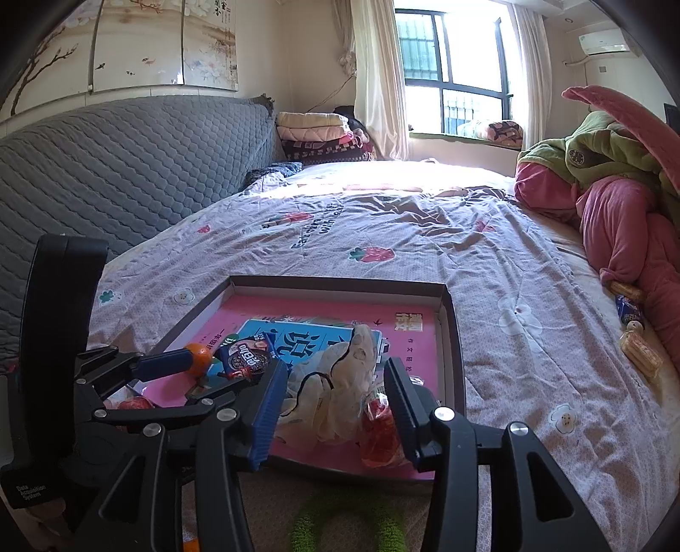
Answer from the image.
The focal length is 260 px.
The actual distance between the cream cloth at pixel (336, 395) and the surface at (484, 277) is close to 301 millimetres.
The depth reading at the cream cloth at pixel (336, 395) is 156 millimetres.
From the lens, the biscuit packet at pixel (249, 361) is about 216 millimetres away.
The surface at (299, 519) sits 113 millimetres from the camera.
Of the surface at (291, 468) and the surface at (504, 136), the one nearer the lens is the surface at (291, 468).
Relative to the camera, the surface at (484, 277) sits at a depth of 343 millimetres.
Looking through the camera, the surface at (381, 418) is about 133 millimetres away.
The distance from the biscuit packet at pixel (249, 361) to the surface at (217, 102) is 1437 millimetres.
